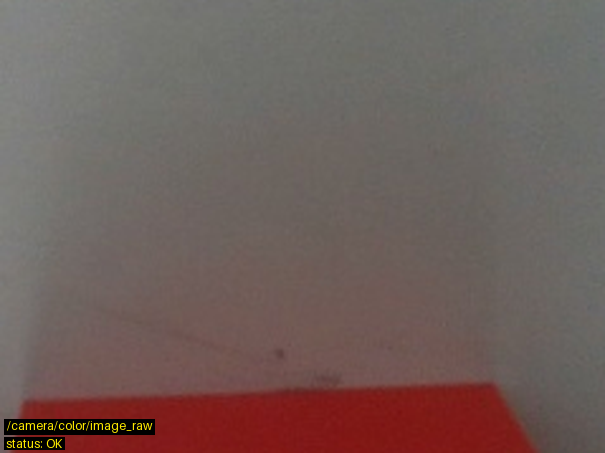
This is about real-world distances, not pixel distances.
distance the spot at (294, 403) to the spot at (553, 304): 3 cm.
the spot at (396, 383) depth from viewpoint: 12 cm.
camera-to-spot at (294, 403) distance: 12 cm.
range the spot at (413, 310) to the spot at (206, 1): 4 cm.
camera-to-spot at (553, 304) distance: 12 cm.
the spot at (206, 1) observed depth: 10 cm.
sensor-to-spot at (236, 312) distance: 11 cm.
